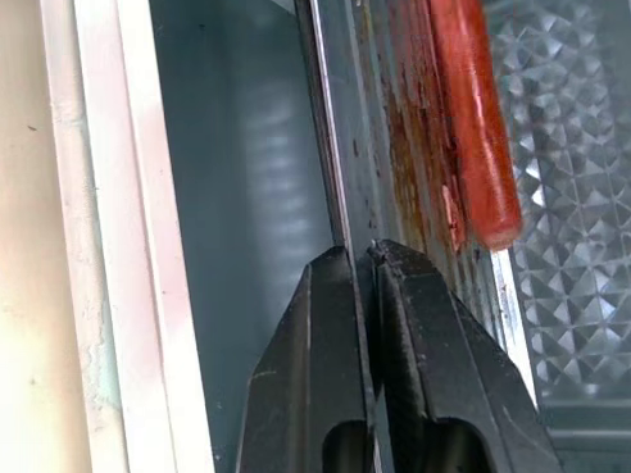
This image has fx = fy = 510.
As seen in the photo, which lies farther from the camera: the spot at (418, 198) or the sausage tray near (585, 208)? The sausage tray near (585, 208).
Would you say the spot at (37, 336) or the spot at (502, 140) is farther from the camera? The spot at (502, 140).
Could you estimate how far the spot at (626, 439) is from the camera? 23.9 centimetres.
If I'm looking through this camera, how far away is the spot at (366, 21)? 11.9 centimetres.
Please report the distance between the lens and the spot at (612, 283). 24.4 centimetres.
